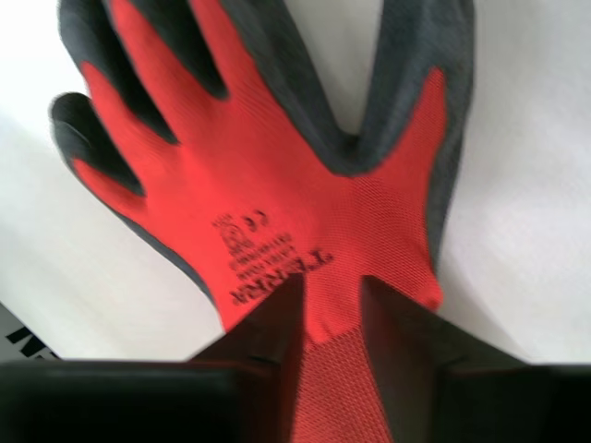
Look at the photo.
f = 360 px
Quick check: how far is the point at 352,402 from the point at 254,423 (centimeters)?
About 9.7 centimeters.
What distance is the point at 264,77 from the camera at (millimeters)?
About 114 millimeters.
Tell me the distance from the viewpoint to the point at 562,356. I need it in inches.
About 5.5 inches.
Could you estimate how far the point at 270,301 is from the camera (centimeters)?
About 8.3 centimeters.
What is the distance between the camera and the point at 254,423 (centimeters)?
About 4.2 centimeters.
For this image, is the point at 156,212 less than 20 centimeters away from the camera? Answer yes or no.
Yes.
